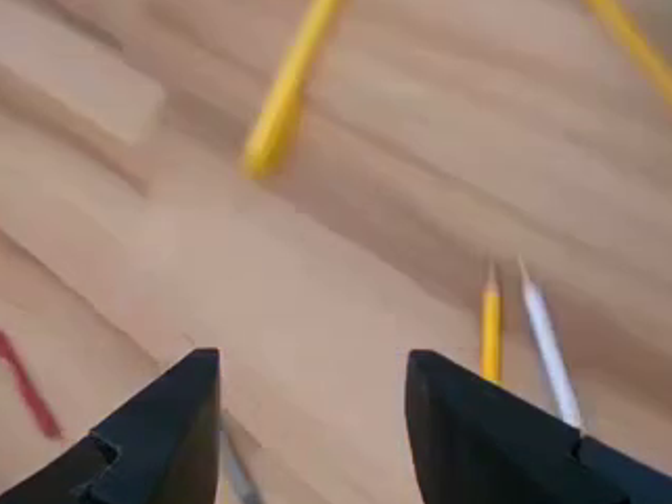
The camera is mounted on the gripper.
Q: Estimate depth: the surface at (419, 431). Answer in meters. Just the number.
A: 0.101
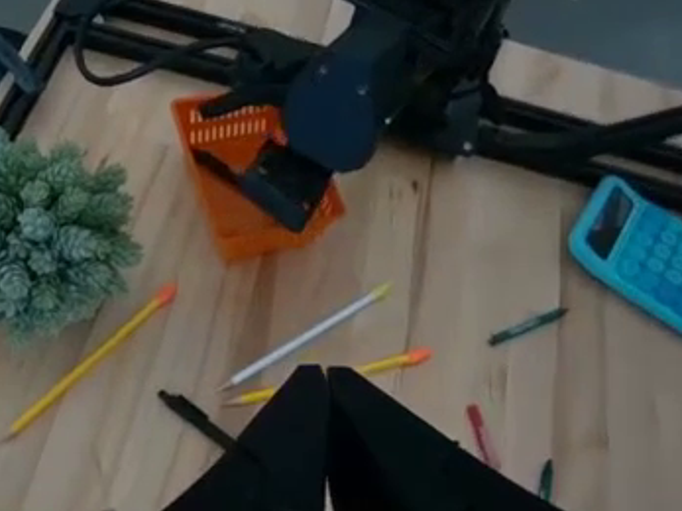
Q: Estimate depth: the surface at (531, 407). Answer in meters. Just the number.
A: 0.553
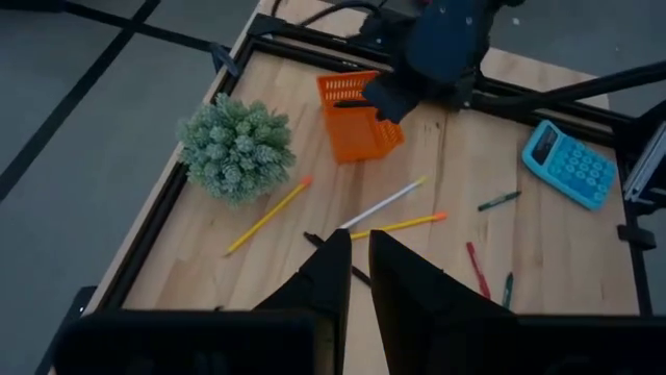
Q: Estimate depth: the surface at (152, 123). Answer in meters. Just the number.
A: 1.485
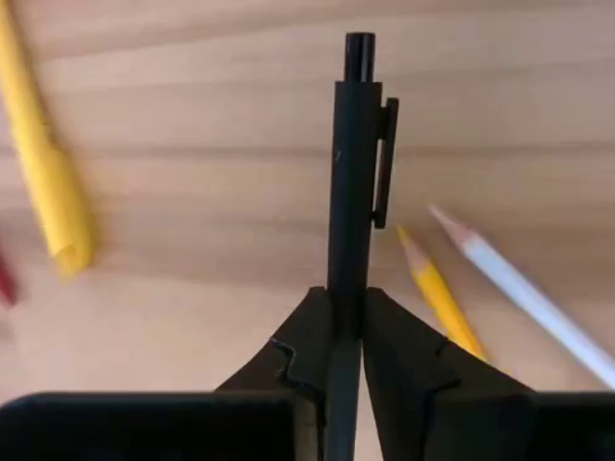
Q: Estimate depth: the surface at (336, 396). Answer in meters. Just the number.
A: 0.102
